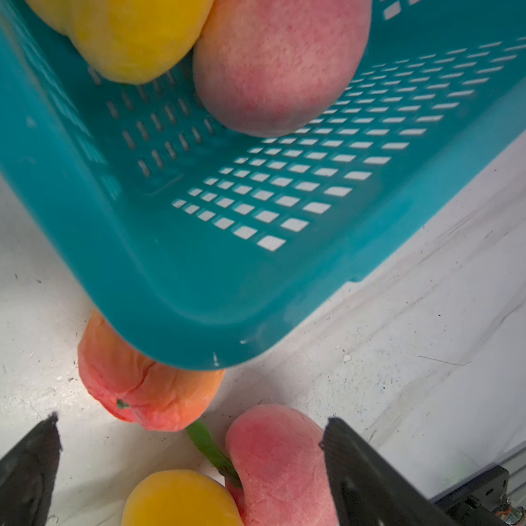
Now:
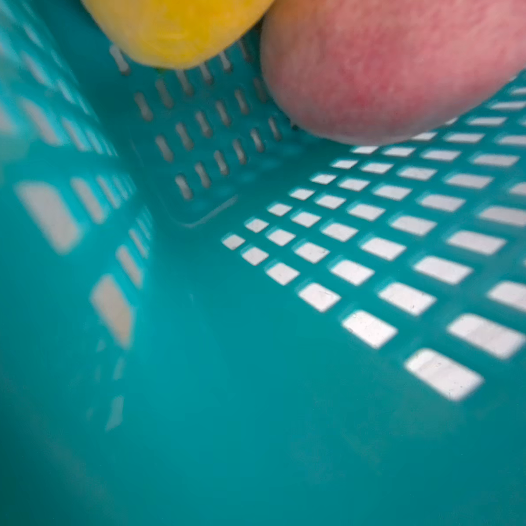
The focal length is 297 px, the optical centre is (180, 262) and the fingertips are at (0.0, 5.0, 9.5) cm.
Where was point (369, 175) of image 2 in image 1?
[267, 156]
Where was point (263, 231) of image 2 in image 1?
[199, 195]
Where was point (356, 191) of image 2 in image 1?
[258, 166]
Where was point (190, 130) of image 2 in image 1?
[147, 126]
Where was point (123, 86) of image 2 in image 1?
[97, 95]
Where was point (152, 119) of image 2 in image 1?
[119, 118]
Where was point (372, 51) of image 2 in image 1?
[249, 77]
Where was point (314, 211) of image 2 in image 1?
[231, 180]
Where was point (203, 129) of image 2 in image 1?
[157, 125]
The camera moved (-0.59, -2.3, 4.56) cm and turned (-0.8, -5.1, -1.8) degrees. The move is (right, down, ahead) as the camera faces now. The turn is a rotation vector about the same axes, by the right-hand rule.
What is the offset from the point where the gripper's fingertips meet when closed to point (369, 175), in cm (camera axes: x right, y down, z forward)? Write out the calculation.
Match in image 1: (267, 156)
Lens distortion: small
With the camera's turn undone = (267, 156) rotated by (0.8, 5.1, 1.8) degrees = (301, 151)
Parallax in x = 301 - 369 = -68 px
Pixels from centre = 301 - 180 = 121 px
Depth = (focal length * move right - pixels from centre * move ahead) / parallax = (297 * (-0.59) - 121 * 4.56) / (-68) = (-175.23 - 551.76) / (-68) = -726.99 / (-68) = 10.7 cm
Right of the camera: about 6.8 cm
Down from the camera: about -2.9 cm
From the fingertips = (right, down, depth) - fingertips = (6.8, -2.9, 10.7) - (0.0, 5.0, 9.5) = (6.8, -7.9, 1.2) cm
Between the fingers? no
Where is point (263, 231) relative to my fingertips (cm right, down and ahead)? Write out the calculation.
Match in image 1: (199, 195)
Lens distortion: small, but non-square pixels can throw off triangulation
Depth by eye: about 10.4 cm
Right of the camera = (x - centre x) * depth / focal length = (263 - 180) * 10.4 / 297 = 2.9 cm
Down from the camera = (y - centre y) * depth / focal length = (231 - 262) * 10.4 / 297 = -1.1 cm
From the fingertips = (right, down, depth) - fingertips = (2.9, -1.1, 10.4) - (0.0, 5.0, 9.5) = (2.9, -6.1, 0.9) cm
Between the fingers? no
